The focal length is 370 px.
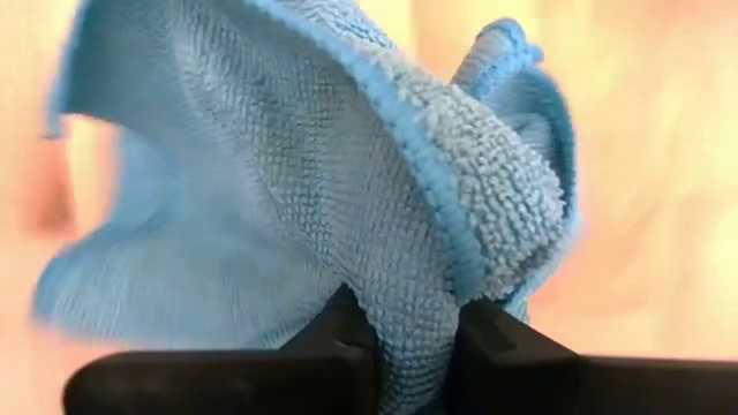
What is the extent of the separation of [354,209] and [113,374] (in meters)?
0.055

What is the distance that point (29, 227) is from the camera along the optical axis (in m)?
0.135

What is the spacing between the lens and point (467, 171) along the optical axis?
0.070 meters

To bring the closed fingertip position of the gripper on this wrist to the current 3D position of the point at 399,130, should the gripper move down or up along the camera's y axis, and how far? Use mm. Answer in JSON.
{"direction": "up", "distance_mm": 33}

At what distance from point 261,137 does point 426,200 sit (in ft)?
0.161

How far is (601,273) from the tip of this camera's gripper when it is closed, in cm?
9.0

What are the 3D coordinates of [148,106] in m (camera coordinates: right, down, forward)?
(-0.065, -0.030, 0.107)

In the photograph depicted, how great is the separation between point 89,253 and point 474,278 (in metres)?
0.127

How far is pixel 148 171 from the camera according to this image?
0.385 ft

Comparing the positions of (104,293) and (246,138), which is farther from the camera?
(104,293)

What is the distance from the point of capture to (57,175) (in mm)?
134

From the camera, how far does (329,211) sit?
8.9cm

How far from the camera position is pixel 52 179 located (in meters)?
0.134

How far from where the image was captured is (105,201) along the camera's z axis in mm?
134

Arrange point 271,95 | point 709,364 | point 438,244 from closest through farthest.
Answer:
point 709,364 < point 438,244 < point 271,95

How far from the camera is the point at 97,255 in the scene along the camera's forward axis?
0.124 metres

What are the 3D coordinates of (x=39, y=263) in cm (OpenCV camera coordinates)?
(-12.2, 2.0, 13.5)

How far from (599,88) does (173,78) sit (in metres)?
0.149

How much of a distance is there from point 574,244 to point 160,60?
155 millimetres

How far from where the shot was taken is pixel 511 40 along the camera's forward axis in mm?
93

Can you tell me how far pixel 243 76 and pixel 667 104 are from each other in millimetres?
158

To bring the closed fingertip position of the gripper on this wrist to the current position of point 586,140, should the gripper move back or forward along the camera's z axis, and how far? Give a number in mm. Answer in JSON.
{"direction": "forward", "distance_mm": 36}

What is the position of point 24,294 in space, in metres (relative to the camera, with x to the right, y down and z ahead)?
(-0.128, 0.032, 0.136)

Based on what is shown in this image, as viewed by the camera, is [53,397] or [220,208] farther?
[53,397]

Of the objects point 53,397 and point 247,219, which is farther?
point 53,397

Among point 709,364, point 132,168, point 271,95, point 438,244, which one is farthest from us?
point 132,168

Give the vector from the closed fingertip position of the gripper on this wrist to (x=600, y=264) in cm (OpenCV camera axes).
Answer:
(8.0, 0.4, 3.8)
